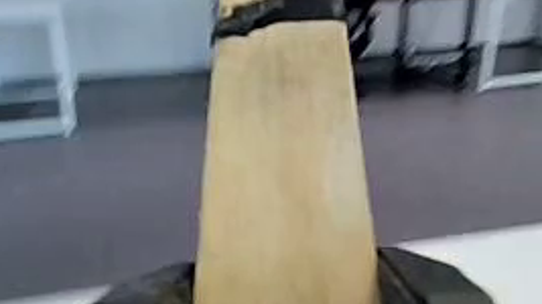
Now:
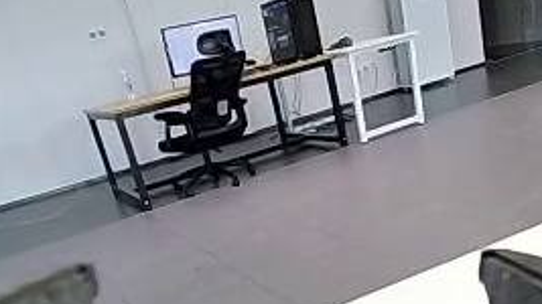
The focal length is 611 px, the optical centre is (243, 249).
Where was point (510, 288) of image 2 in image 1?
on the gripper
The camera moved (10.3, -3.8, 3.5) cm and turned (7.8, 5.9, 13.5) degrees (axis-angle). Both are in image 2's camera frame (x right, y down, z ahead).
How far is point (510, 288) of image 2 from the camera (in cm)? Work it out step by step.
Same point in image 1: it moves with the camera, so can't triangulate
Depth ≈ 8.8 cm
